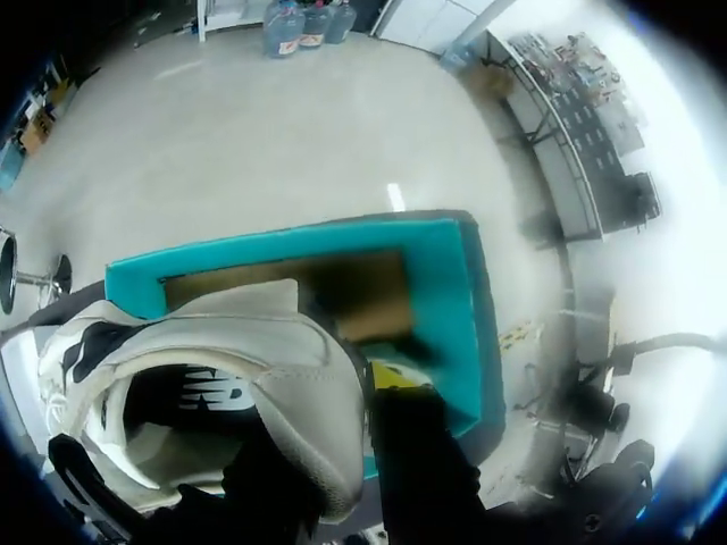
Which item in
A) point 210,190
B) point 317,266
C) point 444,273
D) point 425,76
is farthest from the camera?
point 425,76

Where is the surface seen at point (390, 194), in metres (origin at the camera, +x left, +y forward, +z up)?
(-0.198, 1.327, 0.457)

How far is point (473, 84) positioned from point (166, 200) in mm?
2925

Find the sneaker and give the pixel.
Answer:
(226,365)

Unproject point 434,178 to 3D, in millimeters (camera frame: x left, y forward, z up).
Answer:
(-522, 1449, 632)

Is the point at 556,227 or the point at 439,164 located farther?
the point at 556,227

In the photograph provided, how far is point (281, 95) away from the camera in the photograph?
1.177 m

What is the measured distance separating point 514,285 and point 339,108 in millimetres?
1812

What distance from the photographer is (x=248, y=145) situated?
43.06 inches

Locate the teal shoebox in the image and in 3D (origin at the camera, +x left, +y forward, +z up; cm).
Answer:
[454,284], at (-12.6, 28.7, -1.4)

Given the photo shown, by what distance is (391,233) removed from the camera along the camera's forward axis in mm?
278

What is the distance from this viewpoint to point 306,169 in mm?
1187

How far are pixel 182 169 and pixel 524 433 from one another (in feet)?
11.383

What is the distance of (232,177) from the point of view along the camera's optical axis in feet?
3.466

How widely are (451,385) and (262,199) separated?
44.71 inches

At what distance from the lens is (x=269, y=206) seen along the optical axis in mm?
1111

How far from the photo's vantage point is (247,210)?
42.21 inches

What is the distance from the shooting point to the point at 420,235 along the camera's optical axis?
0.323 metres
